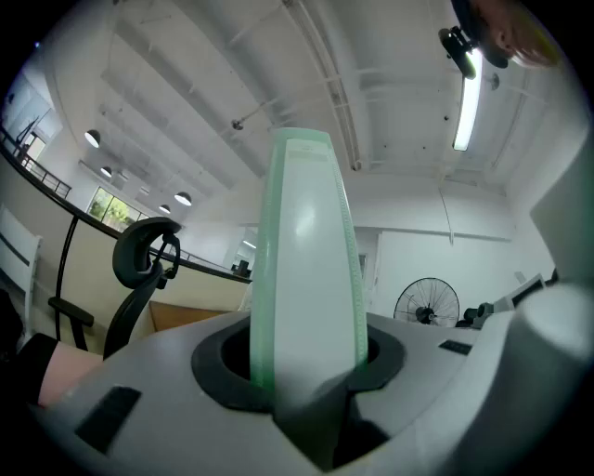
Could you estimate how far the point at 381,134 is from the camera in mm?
1723

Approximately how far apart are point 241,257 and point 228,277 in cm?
340.9

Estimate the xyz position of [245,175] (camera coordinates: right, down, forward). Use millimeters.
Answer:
(-1509, -1805, 3725)

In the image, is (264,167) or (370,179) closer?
(370,179)

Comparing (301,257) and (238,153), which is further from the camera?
(238,153)

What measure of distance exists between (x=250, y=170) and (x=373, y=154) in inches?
118.56

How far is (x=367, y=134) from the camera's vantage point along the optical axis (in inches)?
68.45

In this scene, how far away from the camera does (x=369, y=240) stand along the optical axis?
368.9 cm

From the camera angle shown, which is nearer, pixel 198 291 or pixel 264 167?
pixel 198 291

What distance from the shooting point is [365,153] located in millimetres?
2053

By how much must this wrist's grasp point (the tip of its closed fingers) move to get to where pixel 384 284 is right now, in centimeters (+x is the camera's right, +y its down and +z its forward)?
(112.9, 56.7, 149.8)

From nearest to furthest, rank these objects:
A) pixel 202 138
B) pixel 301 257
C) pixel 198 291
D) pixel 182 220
pixel 301 257
pixel 198 291
pixel 202 138
pixel 182 220

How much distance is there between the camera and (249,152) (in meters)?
3.02

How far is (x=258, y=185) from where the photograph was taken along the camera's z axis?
3.70 m

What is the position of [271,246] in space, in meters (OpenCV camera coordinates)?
(-0.011, 0.004, 0.061)

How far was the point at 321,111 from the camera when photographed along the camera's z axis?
176.7 centimetres

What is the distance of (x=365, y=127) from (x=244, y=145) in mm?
2620

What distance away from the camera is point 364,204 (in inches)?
84.17

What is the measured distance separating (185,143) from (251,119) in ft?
6.80

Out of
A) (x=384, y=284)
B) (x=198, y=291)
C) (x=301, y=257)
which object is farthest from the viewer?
(x=384, y=284)

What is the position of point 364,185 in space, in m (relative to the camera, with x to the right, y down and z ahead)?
(1.185, -0.927, 2.272)

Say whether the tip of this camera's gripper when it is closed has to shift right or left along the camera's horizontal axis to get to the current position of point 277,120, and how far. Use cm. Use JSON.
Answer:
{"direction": "left", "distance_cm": 36.1}

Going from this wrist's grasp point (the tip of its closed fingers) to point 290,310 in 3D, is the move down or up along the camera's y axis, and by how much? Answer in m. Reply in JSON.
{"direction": "up", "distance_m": 0.025}

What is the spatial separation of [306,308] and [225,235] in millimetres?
4222

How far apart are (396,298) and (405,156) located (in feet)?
7.54

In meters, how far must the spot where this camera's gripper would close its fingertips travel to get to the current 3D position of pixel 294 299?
0.06

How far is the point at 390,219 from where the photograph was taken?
6.094ft
